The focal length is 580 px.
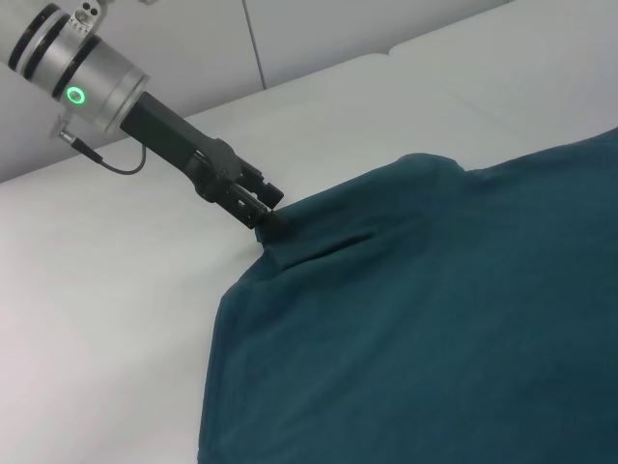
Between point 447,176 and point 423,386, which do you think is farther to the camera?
point 447,176

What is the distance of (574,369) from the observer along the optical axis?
36.4 centimetres

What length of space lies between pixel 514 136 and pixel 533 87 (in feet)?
0.329

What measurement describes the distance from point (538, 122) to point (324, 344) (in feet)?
1.095

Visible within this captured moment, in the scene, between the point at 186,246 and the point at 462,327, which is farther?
the point at 186,246

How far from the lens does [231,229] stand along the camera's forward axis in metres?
0.547

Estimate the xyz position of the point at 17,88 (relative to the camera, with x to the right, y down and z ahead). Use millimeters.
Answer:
(-330, -161, 655)

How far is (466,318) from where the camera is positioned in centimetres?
41.0

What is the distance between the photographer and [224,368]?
418 millimetres

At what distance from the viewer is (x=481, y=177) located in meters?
0.524

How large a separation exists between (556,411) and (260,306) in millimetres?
217

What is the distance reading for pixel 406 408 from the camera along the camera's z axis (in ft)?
1.201

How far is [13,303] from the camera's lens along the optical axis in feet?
1.720

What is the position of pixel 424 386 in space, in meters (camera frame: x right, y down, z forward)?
(0.070, 0.098, 0.376)

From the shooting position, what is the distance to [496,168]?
0.530 m

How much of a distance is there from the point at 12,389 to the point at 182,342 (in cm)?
13.1

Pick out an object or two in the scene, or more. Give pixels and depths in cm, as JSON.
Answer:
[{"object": "shirt", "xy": [435, 320], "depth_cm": 41.5}]

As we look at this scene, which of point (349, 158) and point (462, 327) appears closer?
point (462, 327)
